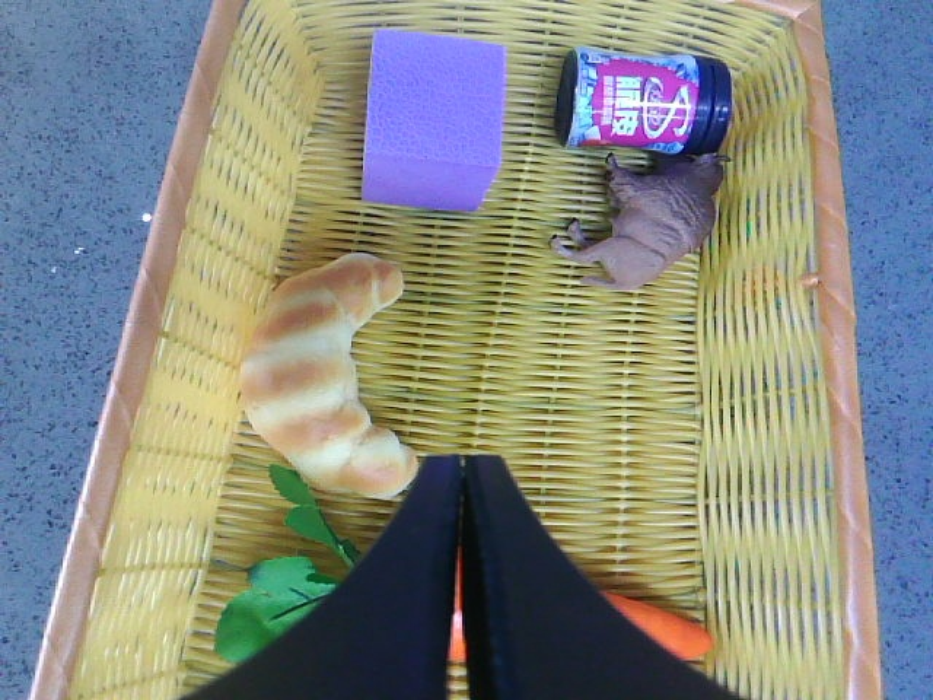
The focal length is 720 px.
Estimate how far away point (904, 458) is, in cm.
36.0
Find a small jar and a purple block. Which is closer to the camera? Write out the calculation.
Small jar: pixel (652, 102), depth: about 35.0 cm
Purple block: pixel (435, 110), depth: about 31.7 cm
Compare the depths: 31.7 < 35.0
Closer to the camera: purple block
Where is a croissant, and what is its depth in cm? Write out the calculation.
Location: (299, 390)
Edges: (316, 268), (333, 490)
Apparent size = sqrt((333 - 316)^2 + (490 - 268)^2) = 223 px
True size: about 9.9 cm
Depth = focal length * true size / apparent size = 720 * 9.9 / 223 = 32.0 cm
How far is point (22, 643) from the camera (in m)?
0.308
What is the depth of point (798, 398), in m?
0.309
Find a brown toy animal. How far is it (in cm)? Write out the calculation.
Location: (665, 218)
Edges: (597, 284), (684, 158)
Apparent size = sqrt((684 - 597)^2 + (284 - 158)^2) = 153 px
True size: about 7.7 cm
Depth = focal length * true size / apparent size = 720 * 7.7 / 153 = 36.2 cm
